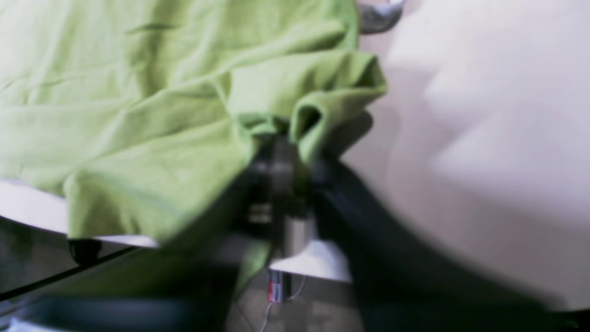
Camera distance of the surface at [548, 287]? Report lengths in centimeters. ~11.0 centimeters
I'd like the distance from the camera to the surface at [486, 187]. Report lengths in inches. ~4.4 inches
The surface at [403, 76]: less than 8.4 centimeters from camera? nope
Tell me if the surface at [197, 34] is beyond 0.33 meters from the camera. nope
